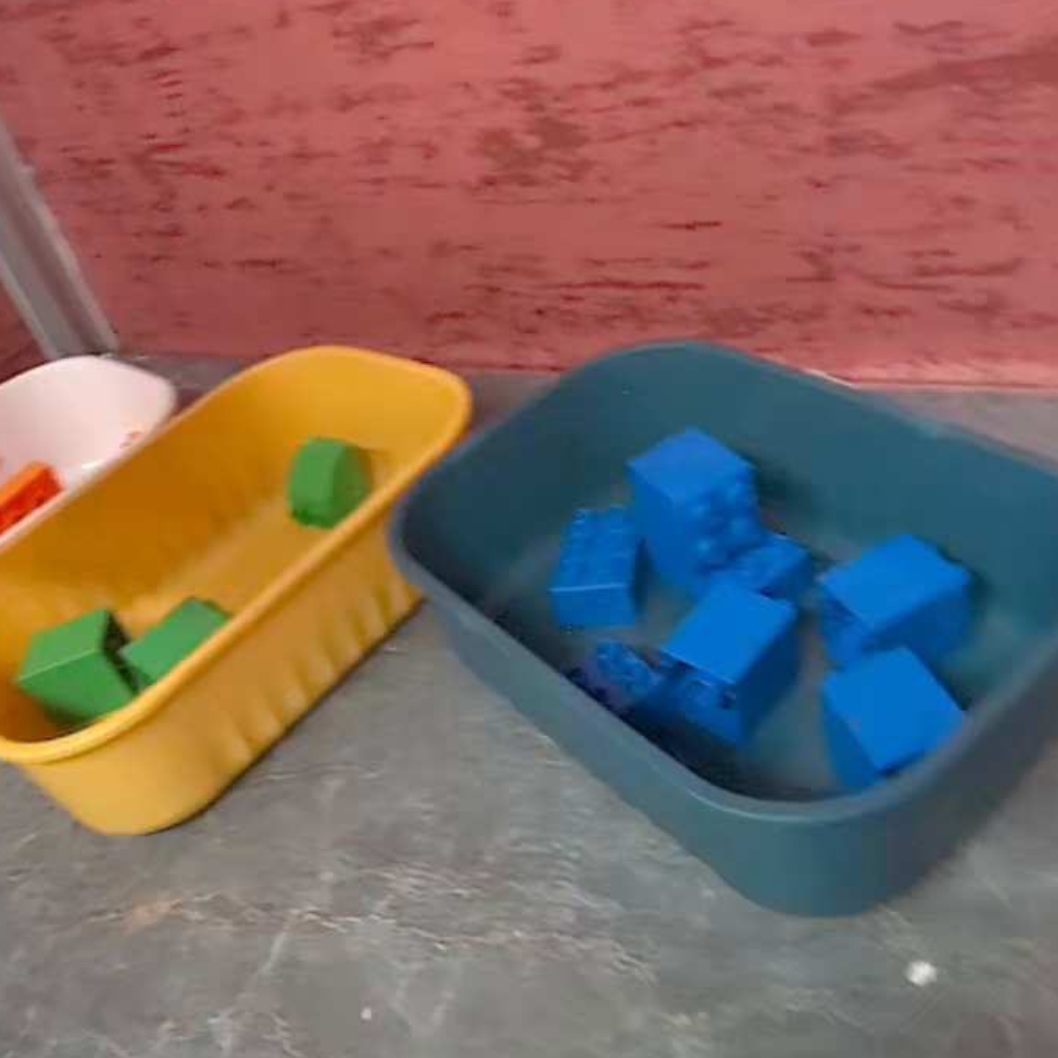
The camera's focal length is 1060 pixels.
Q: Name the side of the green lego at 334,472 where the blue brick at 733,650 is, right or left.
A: right
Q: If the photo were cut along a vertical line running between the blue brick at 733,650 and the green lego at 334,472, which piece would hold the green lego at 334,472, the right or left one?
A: left
